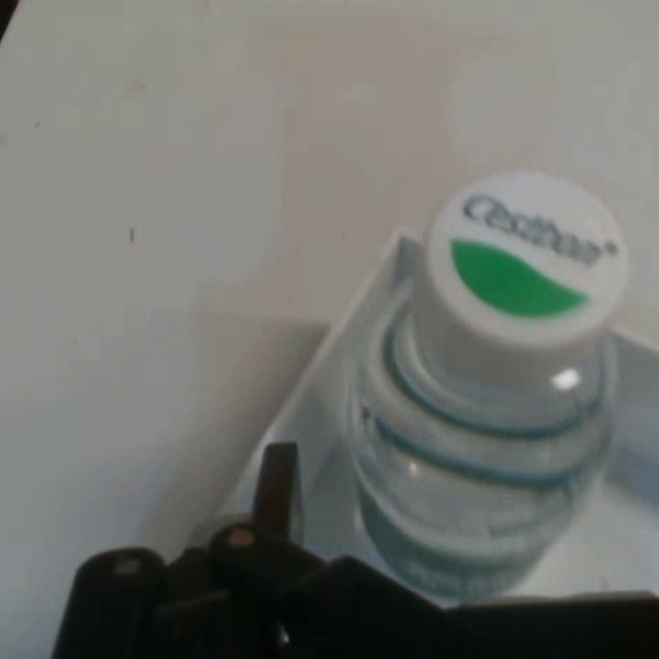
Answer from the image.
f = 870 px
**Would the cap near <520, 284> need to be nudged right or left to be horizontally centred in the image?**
Left.

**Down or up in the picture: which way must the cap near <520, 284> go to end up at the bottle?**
Down.

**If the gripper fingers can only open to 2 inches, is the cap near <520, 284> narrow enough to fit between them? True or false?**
True.

